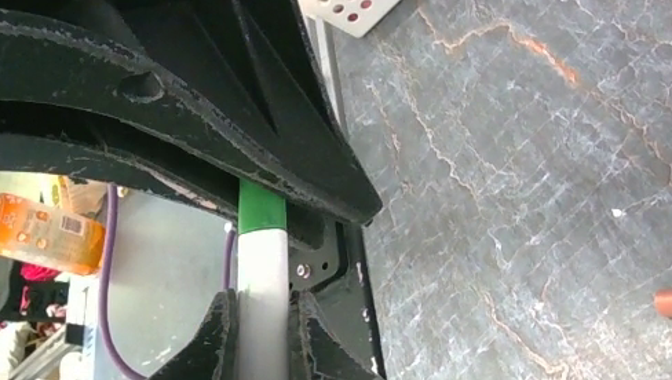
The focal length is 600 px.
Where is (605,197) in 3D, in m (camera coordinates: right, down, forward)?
(0.132, 0.005, 0.309)

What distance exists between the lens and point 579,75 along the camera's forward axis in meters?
0.342

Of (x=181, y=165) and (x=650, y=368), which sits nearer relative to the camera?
(x=181, y=165)

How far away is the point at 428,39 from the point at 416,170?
100mm

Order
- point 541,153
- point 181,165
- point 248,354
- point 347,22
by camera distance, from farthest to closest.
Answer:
point 347,22, point 541,153, point 181,165, point 248,354

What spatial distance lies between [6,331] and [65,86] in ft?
9.336

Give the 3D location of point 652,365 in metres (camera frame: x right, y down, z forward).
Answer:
(0.137, 0.077, 0.267)

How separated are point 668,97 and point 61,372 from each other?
0.771 m

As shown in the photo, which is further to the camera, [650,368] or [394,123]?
[394,123]

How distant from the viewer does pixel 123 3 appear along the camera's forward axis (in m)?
0.129

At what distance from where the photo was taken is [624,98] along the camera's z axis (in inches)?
12.58

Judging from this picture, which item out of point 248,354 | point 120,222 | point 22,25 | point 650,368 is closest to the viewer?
point 22,25

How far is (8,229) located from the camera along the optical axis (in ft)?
2.257

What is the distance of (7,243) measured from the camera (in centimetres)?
68.9

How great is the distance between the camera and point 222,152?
0.141m

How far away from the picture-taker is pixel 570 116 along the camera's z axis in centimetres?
33.9

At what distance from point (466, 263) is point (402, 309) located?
0.052m

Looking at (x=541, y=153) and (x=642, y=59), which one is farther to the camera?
(x=541, y=153)

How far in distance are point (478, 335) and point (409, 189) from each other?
0.376 feet

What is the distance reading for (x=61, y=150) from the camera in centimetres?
13.2

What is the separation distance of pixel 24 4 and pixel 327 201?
87 millimetres

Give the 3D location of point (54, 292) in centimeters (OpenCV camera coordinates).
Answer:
(-132.6, 48.1, 265.3)

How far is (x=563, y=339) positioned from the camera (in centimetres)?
29.9
